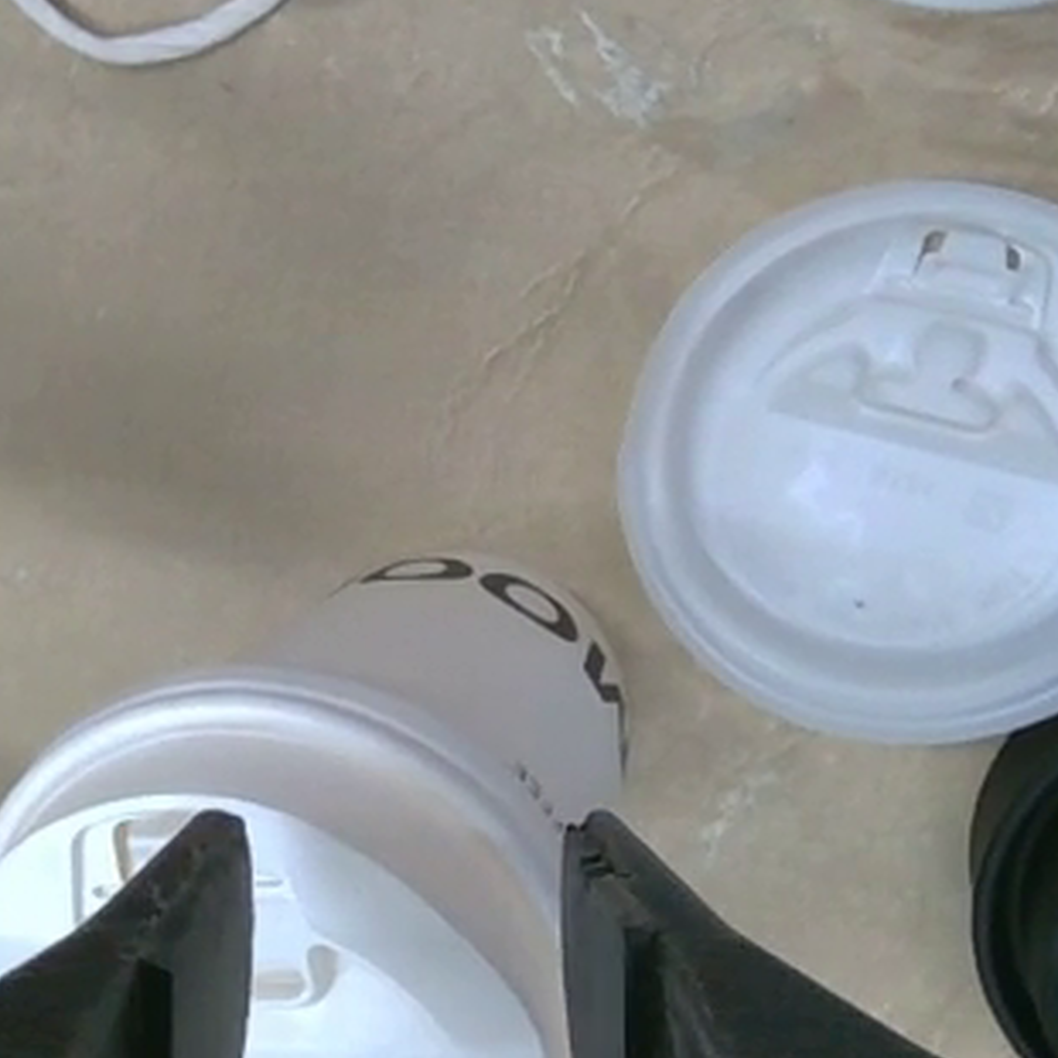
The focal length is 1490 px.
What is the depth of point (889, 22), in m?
0.23
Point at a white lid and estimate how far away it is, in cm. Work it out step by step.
Position in the image: (930, 465)
Endpoints: (926, 186), (926, 742)
Apparent size = 742 - 186 = 556 px
Actual size ~ 9.0 cm
Distance from the camera = focal length * actual size / apparent size = 1490 * 9.0 / 556 = 24.1 cm
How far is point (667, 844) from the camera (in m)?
0.29
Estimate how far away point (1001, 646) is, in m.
0.25
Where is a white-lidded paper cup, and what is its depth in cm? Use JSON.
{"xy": [407, 738], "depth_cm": 17.6}
